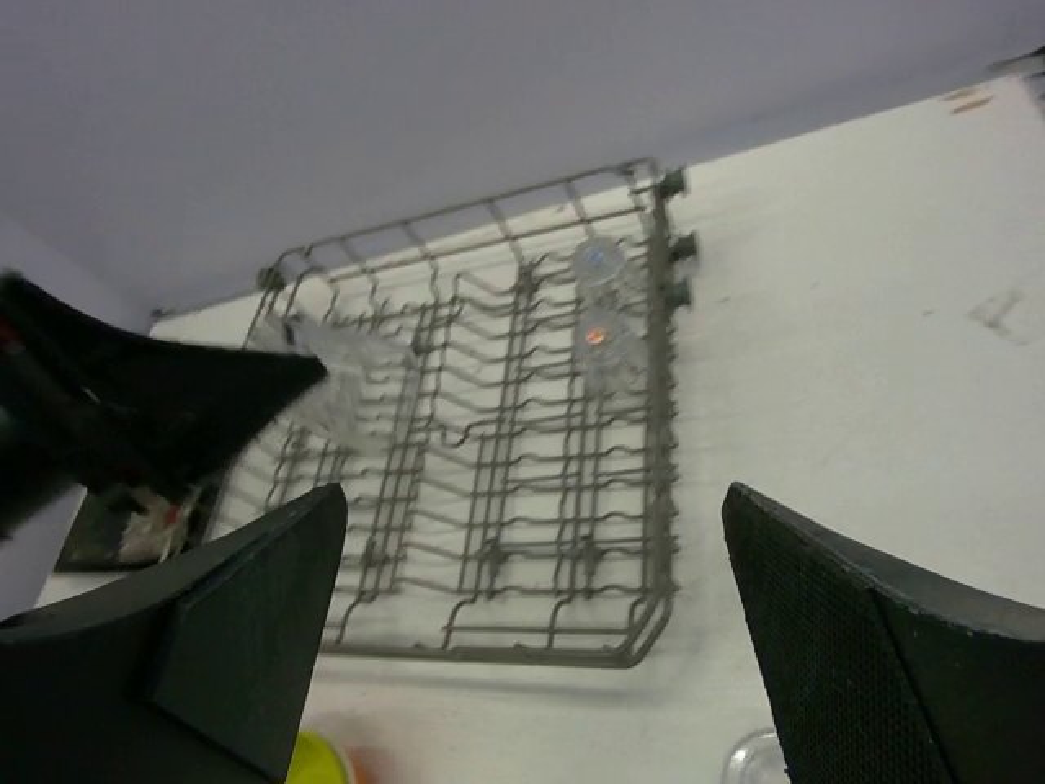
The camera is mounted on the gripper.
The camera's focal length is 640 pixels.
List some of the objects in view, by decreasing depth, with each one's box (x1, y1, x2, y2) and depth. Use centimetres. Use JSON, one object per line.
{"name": "metal wire dish rack", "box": [212, 160, 696, 668], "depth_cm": 55.5}
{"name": "clear glass", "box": [571, 235, 643, 309], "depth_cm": 55.4}
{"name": "clear glass", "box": [575, 307, 648, 395], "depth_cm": 50.6}

